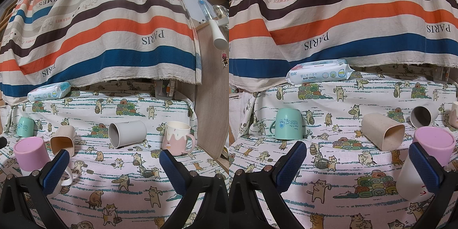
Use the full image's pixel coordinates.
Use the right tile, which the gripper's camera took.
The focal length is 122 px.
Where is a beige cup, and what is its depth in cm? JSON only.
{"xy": [383, 131], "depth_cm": 25.4}
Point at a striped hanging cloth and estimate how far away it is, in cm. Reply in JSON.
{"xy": [337, 24], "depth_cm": 36.6}
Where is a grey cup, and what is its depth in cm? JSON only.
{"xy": [421, 116], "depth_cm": 41.6}
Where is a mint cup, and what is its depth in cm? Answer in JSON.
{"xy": [288, 124], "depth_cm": 29.4}
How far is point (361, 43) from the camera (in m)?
0.392
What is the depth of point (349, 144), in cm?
30.3
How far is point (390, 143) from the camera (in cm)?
29.7
